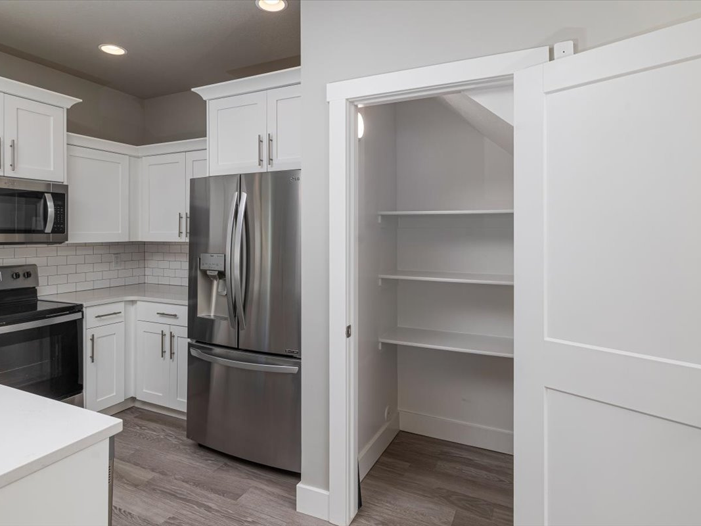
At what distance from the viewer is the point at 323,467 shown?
2.17 m

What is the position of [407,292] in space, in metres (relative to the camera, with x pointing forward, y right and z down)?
(3.16, 0.42, 0.22)

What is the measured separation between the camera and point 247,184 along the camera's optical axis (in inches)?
97.0

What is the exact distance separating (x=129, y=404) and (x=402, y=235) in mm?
2583

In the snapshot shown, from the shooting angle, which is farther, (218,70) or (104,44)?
(218,70)

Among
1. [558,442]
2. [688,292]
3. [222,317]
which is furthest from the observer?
[222,317]

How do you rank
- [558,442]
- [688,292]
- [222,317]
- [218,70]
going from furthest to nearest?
[218,70]
[222,317]
[558,442]
[688,292]

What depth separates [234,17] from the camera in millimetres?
2607

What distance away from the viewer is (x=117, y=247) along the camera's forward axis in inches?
153

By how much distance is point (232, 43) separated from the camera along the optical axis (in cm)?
299

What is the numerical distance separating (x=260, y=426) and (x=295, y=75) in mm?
2035

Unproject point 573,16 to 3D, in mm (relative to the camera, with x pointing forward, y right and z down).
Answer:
(1590, 815, -902)

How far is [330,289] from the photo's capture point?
2092 mm

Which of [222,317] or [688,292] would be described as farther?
[222,317]

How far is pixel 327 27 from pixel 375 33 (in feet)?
0.88

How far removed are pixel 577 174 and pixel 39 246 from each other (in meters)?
3.58

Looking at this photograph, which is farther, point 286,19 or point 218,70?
point 218,70

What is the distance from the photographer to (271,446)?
8.11 feet

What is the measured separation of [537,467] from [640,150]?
113cm

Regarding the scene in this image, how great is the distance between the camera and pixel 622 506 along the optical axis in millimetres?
1399

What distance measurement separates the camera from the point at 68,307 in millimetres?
2881

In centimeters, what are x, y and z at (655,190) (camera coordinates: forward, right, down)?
(132, 92, -22)

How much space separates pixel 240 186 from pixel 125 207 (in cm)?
168
